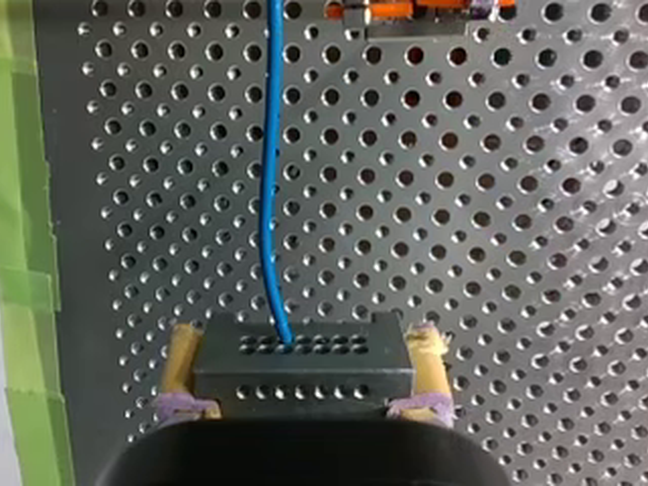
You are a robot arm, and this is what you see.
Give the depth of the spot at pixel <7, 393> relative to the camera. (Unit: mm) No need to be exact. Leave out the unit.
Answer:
407
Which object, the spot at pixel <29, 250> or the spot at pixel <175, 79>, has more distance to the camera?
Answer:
spot at pixel <29, 250>
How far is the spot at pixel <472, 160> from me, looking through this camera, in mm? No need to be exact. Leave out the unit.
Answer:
312
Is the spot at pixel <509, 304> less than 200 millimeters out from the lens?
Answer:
No
